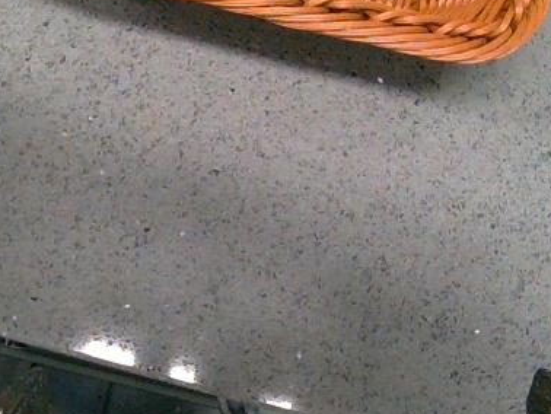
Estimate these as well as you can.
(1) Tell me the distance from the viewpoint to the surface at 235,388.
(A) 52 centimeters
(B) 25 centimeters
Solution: B
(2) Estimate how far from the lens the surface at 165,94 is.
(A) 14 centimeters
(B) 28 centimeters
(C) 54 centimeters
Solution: B
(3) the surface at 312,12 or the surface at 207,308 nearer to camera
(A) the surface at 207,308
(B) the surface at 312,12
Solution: B
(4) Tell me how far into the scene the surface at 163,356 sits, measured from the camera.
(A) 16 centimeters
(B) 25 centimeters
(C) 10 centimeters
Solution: B
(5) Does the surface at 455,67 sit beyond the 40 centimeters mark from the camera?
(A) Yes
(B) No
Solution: B
